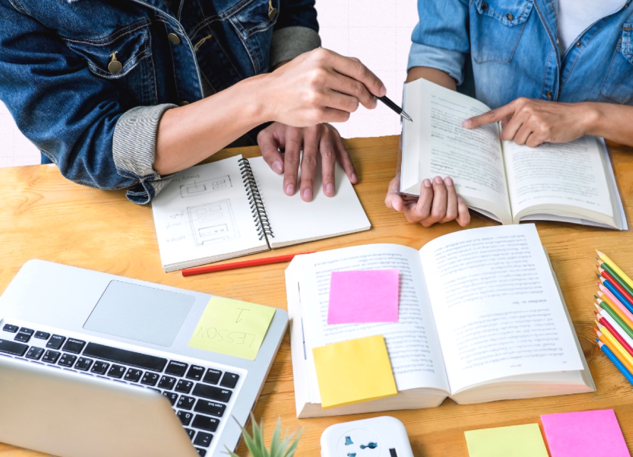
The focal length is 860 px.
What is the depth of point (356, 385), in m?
0.85
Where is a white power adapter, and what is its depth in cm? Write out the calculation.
Location: (366, 438)
Edge pixels: (321, 440), (408, 437)
Size in the image = √((408 − 321)² + (440 − 437)²) = 87 px
Physical size ≈ 8.5 cm
Depth = focal length × physical size ÷ size in the image = 860 × 8.5 ÷ 87 = 84.0 cm
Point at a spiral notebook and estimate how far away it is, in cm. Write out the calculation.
Location: (245, 212)
Edge pixels: (154, 218), (361, 207)
Size in the image = √((361 − 154)² + (218 − 207)²) = 207 px
Physical size ≈ 25.1 cm
Depth = focal length × physical size ÷ size in the image = 860 × 25.1 ÷ 207 = 104.3 cm
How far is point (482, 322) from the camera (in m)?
0.89
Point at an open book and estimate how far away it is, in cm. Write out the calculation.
Location: (447, 320)
Edge pixels: (291, 318), (571, 325)
Size in the image = √((571 − 291)² + (325 − 318)²) = 280 px
Physical size ≈ 29.3 cm
Depth = focal length × physical size ÷ size in the image = 860 × 29.3 ÷ 280 = 90.0 cm
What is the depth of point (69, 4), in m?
0.98
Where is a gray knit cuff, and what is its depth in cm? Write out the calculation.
Location: (140, 150)
Edge pixels: (138, 107), (141, 202)
Size in the image = √((141 − 138)² + (202 − 107)²) = 95 px
Physical size ≈ 11.2 cm
Depth = focal length × physical size ÷ size in the image = 860 × 11.2 ÷ 95 = 101.4 cm
